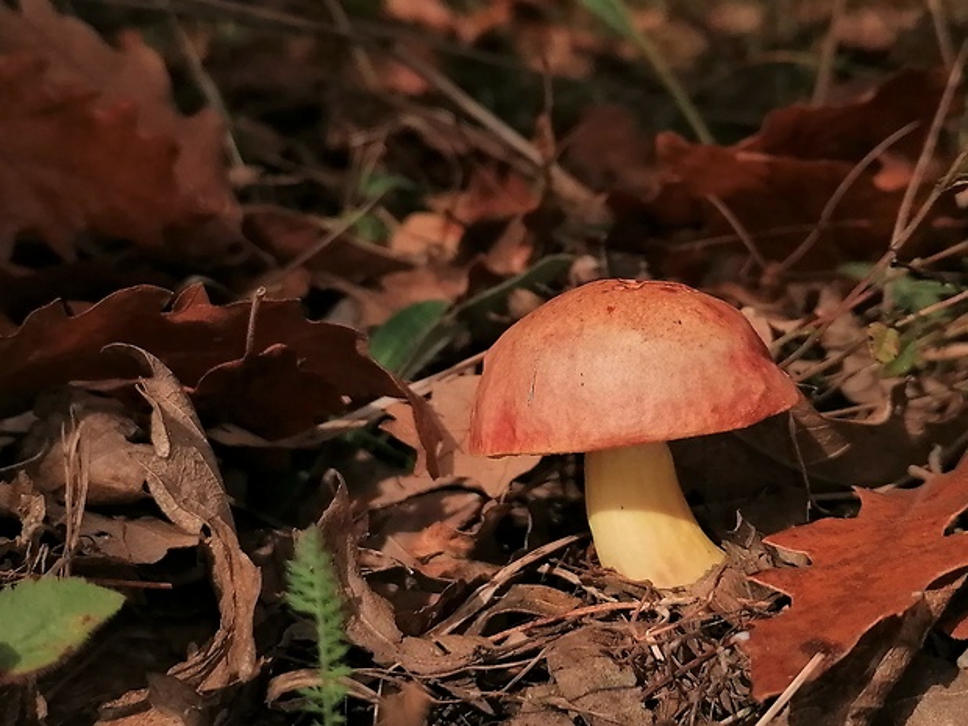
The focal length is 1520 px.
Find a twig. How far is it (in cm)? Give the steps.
Pixel: (511, 139)
Endpoints: (397, 52), (605, 216)
Size in the image = √((605 - 397)² + (216 - 52)²) = 265 px
Real size ≈ 8.3 cm
Distance = focal length · real size / size in the image = 1520 · 8.3 / 265 = 47.6 cm
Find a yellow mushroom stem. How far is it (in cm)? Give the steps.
Pixel: (645, 517)
Endpoints: (603, 450), (687, 584)
Size in the image = √((687 - 603)² + (584 - 450)²) = 158 px
Real size ≈ 3.2 cm
Distance = focal length · real size / size in the image = 1520 · 3.2 / 158 = 30.8 cm
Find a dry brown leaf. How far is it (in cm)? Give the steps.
Pixel: (200, 516)
Endpoints: (153, 356), (241, 681)
Size in the image = √((241 - 153)² + (681 - 356)²) = 337 px
Real size ≈ 6.5 cm
Distance = focal length · real size / size in the image = 1520 · 6.5 / 337 = 29.3 cm
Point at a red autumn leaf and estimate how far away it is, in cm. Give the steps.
Pixel: (772, 180)
Endpoints: (584, 174), (937, 167)
Size in the image = √((937 - 584)² + (174 - 167)²) = 353 px
Real size ≈ 9.5 cm
Distance = focal length · real size / size in the image = 1520 · 9.5 / 353 = 40.9 cm
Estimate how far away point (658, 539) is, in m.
0.30
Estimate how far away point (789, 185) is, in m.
0.40
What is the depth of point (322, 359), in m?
0.33
